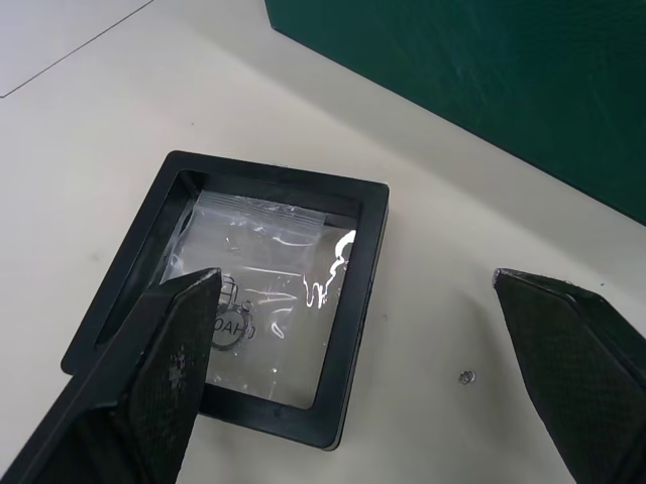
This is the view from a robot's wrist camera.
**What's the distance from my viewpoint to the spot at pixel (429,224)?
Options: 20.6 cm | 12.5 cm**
12.5 cm

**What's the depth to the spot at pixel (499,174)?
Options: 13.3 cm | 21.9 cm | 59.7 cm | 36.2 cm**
13.3 cm

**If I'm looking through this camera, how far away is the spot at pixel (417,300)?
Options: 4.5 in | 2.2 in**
4.5 in

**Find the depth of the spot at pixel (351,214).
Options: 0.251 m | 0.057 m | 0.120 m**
0.120 m

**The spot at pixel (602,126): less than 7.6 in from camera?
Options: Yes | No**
Yes

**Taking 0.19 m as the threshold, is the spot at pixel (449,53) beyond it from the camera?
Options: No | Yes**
No

